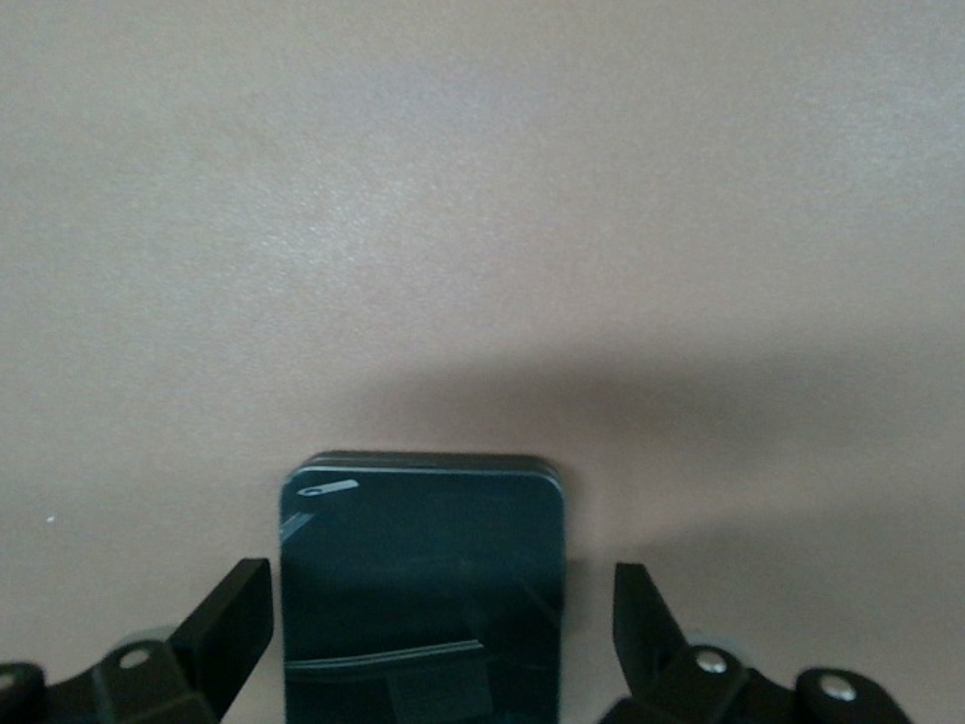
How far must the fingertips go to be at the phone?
0.7 in
